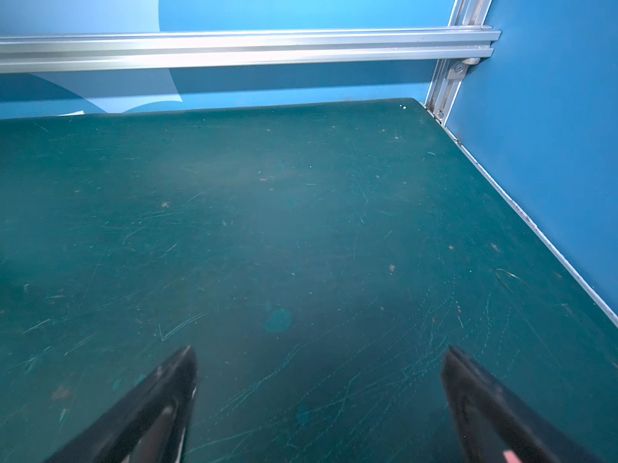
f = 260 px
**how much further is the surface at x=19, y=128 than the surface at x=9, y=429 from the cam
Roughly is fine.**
The surface at x=19, y=128 is 197 millimetres farther back.

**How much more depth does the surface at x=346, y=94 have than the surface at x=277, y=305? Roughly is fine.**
My estimate is 233 millimetres.

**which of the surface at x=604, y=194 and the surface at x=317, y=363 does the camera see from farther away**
Probably the surface at x=604, y=194.

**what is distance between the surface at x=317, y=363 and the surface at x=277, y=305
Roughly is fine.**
Roughly 47 millimetres in a straight line.

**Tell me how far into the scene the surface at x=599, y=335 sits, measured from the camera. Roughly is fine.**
The camera is 188 millimetres from the surface at x=599, y=335.

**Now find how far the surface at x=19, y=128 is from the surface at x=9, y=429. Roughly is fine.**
Somewhere around 374 millimetres.

